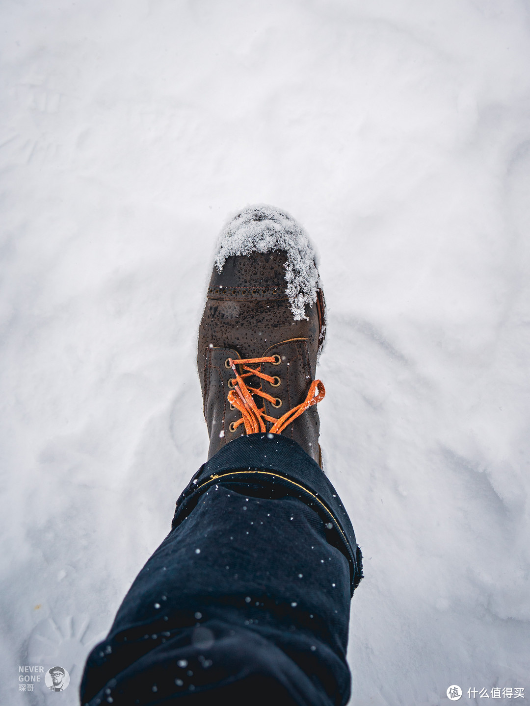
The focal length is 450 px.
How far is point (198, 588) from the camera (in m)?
0.20
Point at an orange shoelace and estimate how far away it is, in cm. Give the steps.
Location: (250, 405)
Endpoints: (229, 385), (304, 410)
Span in pixels = √((304 - 229)² + (410 - 385)²) = 79 px
Physical span ≈ 6.3 cm
Depth = focal length · physical span / span in pixels = 450 · 6.3 / 79 = 35.9 cm
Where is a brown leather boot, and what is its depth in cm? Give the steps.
Location: (263, 330)
Endpoints: (261, 430), (265, 205)
Span in pixels = √((265 - 261)² + (430 - 205)²) = 225 px
Physical span ≈ 19.3 cm
Depth = focal length · physical span / span in pixels = 450 · 19.3 / 225 = 38.6 cm
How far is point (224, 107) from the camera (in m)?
0.41
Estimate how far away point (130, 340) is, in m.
0.41
